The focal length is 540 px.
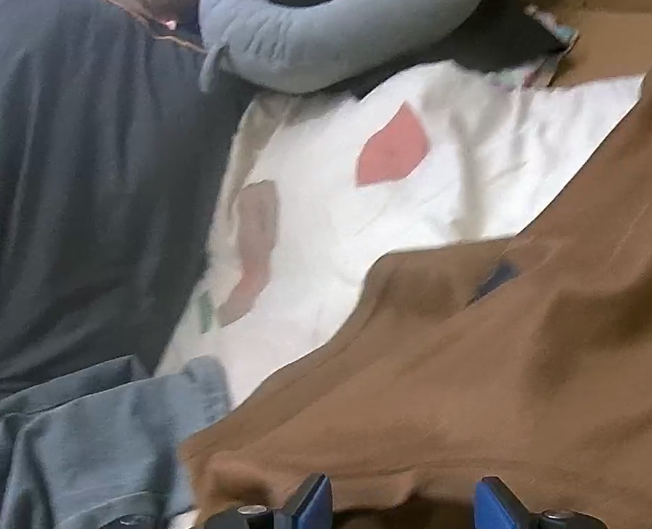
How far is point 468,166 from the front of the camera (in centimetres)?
38.6

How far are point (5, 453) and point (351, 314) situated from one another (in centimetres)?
35.8

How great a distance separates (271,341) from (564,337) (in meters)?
0.284

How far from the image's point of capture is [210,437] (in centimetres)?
40.6

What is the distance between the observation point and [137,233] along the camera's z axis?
0.558 m

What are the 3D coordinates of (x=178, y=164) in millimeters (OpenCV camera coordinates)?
(-153, -107, 550)

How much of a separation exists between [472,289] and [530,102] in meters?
0.187

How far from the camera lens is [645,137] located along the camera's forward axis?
259 mm

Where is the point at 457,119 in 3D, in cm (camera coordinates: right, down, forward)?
(9.7, -11.4, 40.5)

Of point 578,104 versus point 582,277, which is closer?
point 582,277

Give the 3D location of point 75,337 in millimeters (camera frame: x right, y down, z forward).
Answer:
(-274, 68, 548)

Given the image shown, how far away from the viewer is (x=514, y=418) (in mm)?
203

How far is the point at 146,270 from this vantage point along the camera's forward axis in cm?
57.2

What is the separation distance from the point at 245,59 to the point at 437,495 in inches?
16.84

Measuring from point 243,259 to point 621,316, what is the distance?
1.312 feet

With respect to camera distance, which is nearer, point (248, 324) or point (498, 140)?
point (498, 140)

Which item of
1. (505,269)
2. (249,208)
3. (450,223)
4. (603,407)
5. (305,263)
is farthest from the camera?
(249,208)

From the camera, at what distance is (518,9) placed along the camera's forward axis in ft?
1.549

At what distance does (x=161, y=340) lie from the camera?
1.959 feet

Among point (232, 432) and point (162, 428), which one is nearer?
point (232, 432)

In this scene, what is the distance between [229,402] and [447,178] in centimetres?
25.3

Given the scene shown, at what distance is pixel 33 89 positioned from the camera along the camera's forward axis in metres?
0.499

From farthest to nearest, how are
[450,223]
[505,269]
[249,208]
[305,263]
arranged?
1. [249,208]
2. [305,263]
3. [450,223]
4. [505,269]
